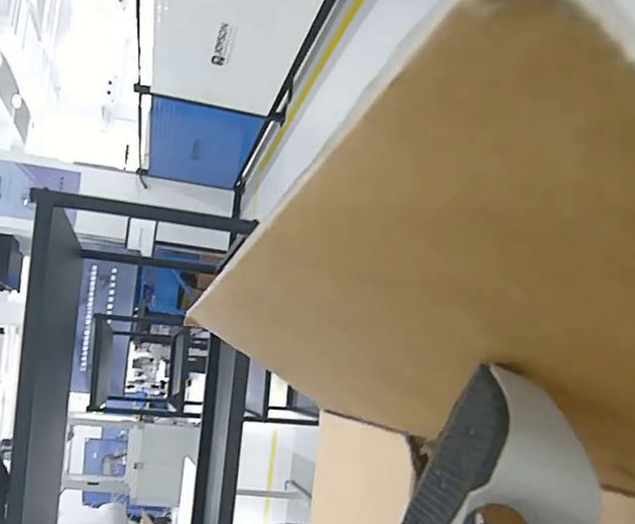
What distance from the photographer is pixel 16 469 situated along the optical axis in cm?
61.6

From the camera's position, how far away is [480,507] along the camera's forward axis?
0.238 ft

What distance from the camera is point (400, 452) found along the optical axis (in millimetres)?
238

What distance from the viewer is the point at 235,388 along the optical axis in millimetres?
757

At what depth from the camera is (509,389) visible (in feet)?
0.29

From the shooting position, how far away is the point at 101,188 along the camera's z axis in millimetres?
3732

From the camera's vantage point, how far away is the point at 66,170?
143.88 inches

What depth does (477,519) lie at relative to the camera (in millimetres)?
70
